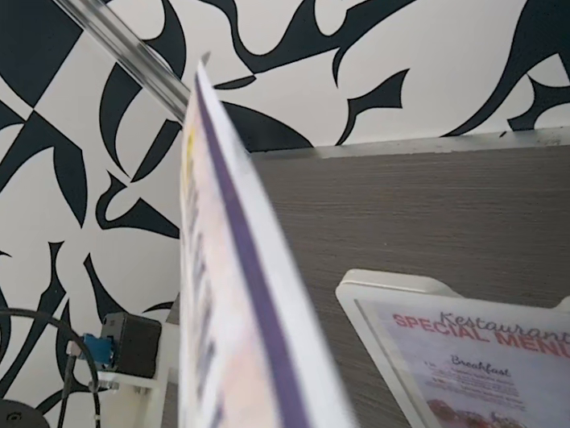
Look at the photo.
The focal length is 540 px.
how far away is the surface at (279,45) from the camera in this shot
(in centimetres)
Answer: The distance from the camera to the surface at (279,45) is 62.8 cm.
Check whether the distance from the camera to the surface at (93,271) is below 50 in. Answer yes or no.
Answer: yes
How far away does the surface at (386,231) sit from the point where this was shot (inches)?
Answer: The surface at (386,231) lies at roughly 23.6 in from the camera.
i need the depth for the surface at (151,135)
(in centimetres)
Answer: The z-distance from the camera to the surface at (151,135) is 78.3 cm.
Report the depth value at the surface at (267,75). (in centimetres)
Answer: In camera coordinates, the surface at (267,75) has a depth of 68.3 cm.
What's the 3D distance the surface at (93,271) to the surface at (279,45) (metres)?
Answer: The direct distance between the surface at (93,271) and the surface at (279,45) works out to 0.380 m.
